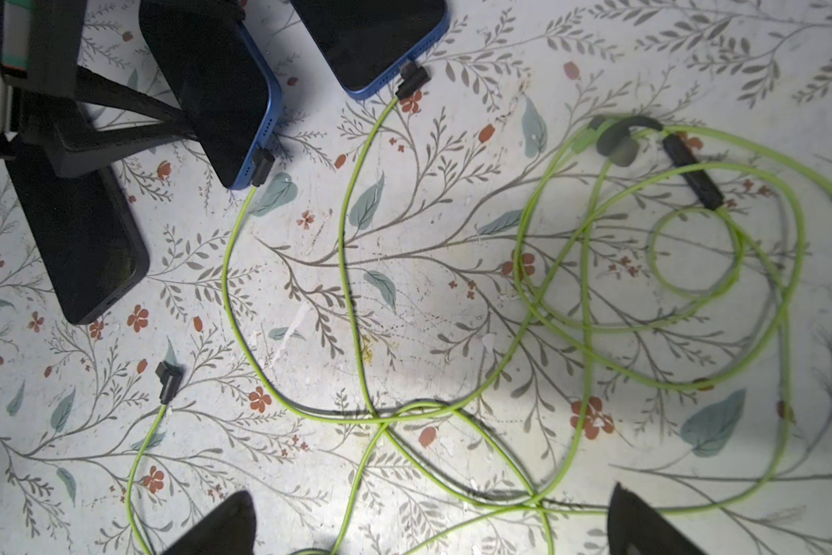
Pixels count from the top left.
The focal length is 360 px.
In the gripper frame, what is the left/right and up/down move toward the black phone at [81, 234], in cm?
In the end effector's frame, pointing the fingers straight at the black phone at [81, 234] calls for a shift of 24.1 centimeters left and 2.3 centimeters up.

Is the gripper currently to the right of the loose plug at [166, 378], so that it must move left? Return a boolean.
true

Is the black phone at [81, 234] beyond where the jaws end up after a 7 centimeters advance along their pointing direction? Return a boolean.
true

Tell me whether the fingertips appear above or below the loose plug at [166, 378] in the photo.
In the photo, the fingertips are below the loose plug at [166, 378].

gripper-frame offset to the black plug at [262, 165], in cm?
Measured from the fingertips in the gripper's frame, the black plug at [262, 165] lies 10.0 centimeters left, 6.6 centimeters up and 15.0 centimeters forward.

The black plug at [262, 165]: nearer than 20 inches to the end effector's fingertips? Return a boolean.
true

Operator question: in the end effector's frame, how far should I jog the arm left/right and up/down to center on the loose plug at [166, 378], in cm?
The in-plane displacement from the gripper axis to the loose plug at [166, 378] amounts to 16.5 centimeters left and 4.3 centimeters down.

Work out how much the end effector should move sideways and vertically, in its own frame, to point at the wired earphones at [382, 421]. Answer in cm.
Move the gripper 3.0 centimeters left and 4.4 centimeters down.

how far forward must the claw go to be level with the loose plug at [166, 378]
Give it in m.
0.113 meters forward.

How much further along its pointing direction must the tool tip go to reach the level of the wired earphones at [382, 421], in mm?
81 millimeters.

